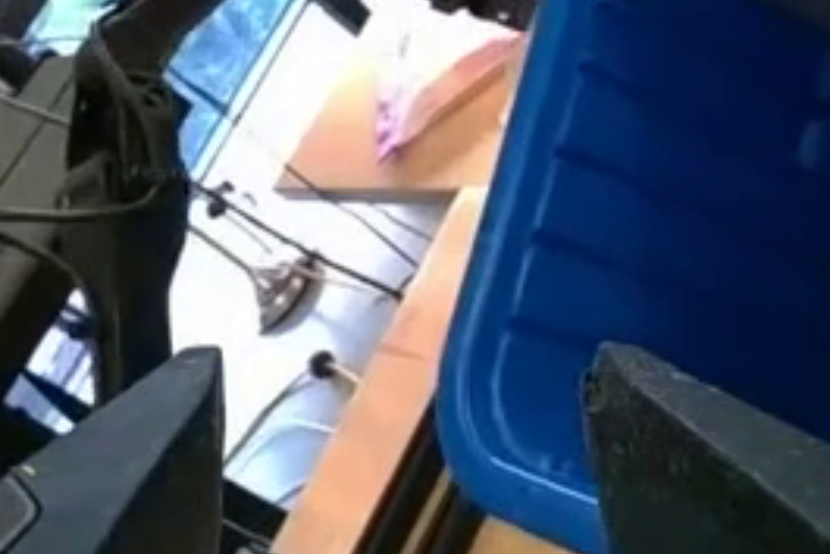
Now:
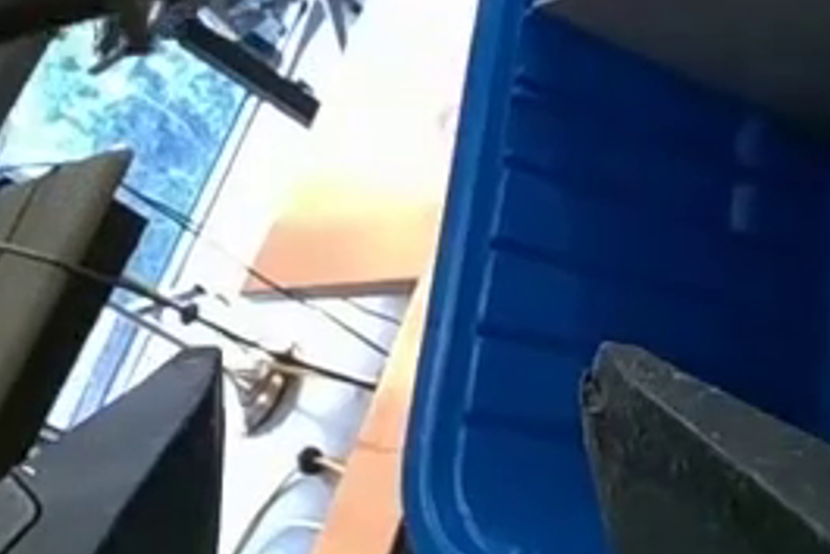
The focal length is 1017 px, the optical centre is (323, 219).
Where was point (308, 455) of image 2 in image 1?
[320, 359]
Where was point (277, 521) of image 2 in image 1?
[282, 420]
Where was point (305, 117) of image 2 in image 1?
[353, 24]
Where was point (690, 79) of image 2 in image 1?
[777, 6]
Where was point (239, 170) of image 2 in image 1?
[280, 69]
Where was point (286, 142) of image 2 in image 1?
[331, 46]
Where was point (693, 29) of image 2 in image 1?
out of view
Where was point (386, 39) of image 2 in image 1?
out of view
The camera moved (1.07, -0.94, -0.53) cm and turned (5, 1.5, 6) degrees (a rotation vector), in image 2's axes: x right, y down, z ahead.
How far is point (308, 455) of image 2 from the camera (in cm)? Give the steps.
Same point in image 1: (320, 359)
Lens distortion: small
Corrected for the turn = (320, 359) rotated by (-5, -1.5, -6) degrees = (313, 452)
Parallax in x = 313 - 308 = 5 px, too small to triangulate
Depth ≈ 233.1 cm
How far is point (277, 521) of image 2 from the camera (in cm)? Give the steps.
Same point in image 1: (282, 420)
Lens distortion: small
Corrected for the turn = (282, 420) rotated by (-5, -1.5, -6) degrees = (281, 519)
Parallax in x = 281 - 277 = 4 px, too small to triangulate
Depth ≈ 229.9 cm
